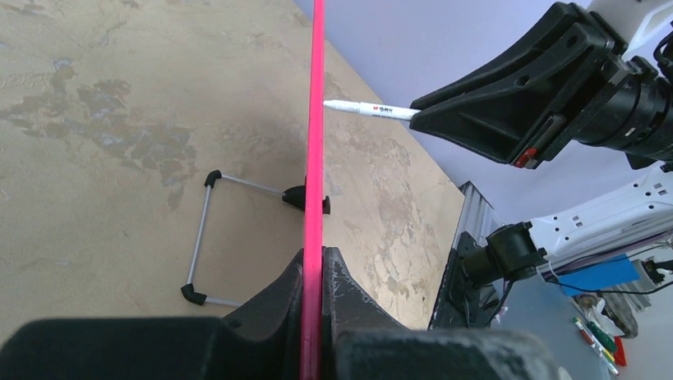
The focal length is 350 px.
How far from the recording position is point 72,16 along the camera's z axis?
0.41 metres

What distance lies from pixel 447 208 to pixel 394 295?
1.018 feet

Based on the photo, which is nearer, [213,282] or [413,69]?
[213,282]

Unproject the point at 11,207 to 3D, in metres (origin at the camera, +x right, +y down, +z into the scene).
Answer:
(-0.263, 0.014, 0.285)

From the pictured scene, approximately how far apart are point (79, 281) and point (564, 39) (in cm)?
39.7

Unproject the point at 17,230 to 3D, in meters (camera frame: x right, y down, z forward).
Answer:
(-0.254, 0.032, 0.280)

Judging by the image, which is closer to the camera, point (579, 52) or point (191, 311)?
point (579, 52)

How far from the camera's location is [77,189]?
1.055 ft

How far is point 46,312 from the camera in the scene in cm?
26.4

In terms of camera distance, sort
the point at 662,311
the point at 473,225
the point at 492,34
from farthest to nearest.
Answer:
the point at 662,311 > the point at 473,225 > the point at 492,34

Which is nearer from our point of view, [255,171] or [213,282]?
[213,282]

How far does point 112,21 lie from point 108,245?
0.30 metres

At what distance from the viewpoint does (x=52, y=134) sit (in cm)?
33.3

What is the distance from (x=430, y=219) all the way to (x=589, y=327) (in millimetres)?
608

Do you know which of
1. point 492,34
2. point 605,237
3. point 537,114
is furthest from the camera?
point 492,34

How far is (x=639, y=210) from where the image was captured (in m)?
0.48

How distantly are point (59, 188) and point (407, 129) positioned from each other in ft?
2.33

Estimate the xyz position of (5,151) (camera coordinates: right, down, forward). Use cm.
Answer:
(-28.3, -3.3, 30.2)

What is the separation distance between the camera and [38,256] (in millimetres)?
279

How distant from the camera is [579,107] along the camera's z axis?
9.04 inches

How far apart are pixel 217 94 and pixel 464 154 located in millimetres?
604

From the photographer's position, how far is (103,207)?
328 millimetres

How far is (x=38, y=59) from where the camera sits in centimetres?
36.1
